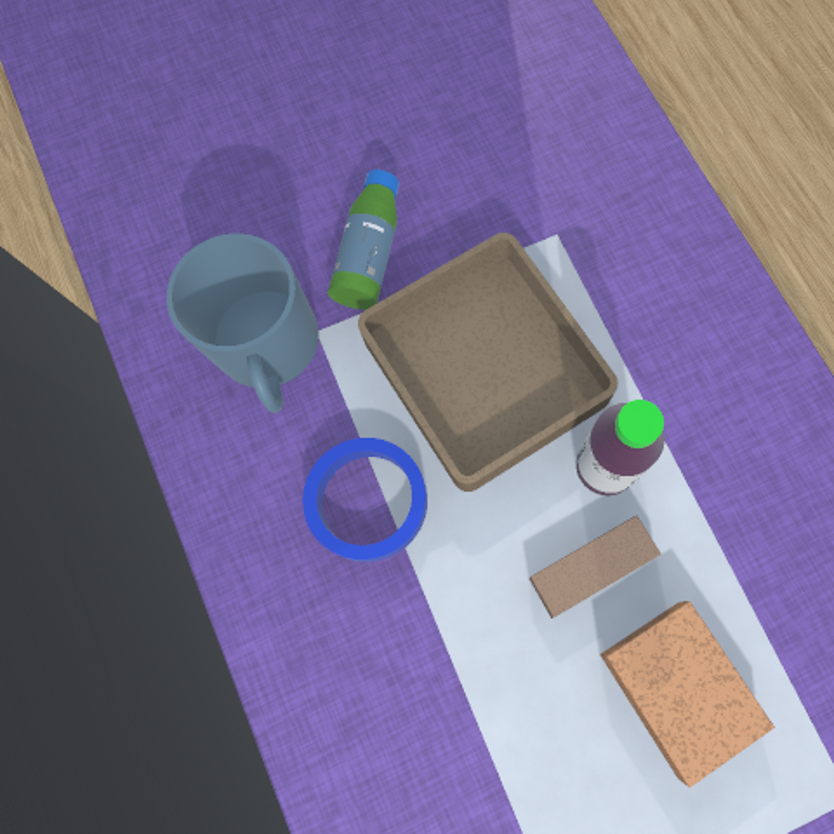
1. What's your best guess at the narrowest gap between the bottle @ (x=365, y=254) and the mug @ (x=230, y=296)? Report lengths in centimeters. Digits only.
1.8
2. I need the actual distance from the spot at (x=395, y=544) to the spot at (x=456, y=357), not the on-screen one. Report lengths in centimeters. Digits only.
16.9
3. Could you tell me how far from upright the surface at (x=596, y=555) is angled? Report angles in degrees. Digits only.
90
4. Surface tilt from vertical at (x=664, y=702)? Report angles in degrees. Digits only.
90
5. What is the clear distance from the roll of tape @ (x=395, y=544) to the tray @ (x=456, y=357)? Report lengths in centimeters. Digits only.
1.9
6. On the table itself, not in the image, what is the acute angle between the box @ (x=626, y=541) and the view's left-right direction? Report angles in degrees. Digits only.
28
